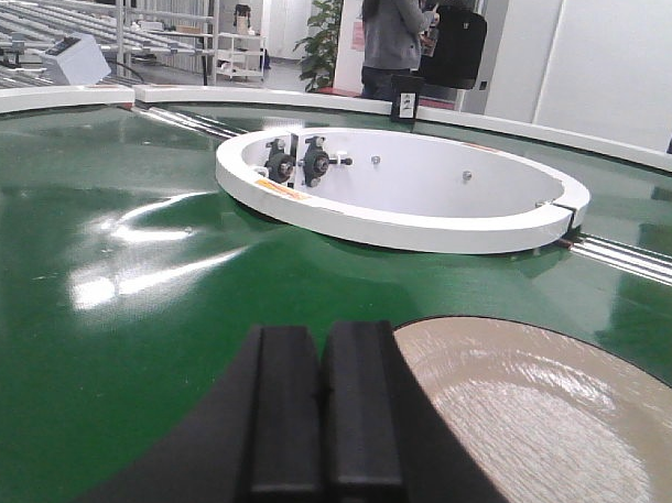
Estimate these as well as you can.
Is the camera closer to the point at <296, 214> than to the point at <329, 108>? True or false?
True.
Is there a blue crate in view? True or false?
False.
